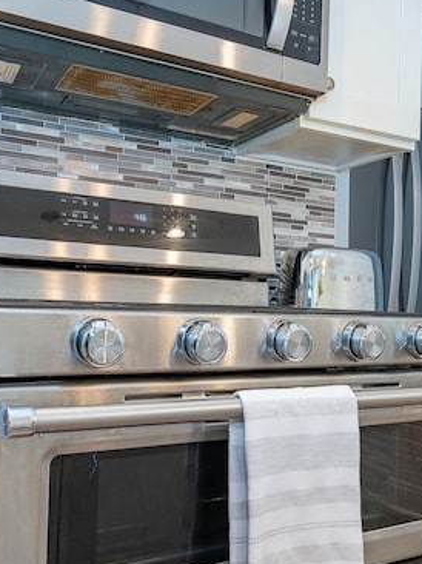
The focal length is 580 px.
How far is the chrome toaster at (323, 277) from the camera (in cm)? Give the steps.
Opposite edges: (279, 275), (382, 279)
Actual size ≈ 25.9 cm
Size in pixels = √((382 - 279)² + (279 - 275)²) = 103 px
Distance = focal length · actual size / size in pixels = 580 · 25.9 / 103 = 145.8 cm
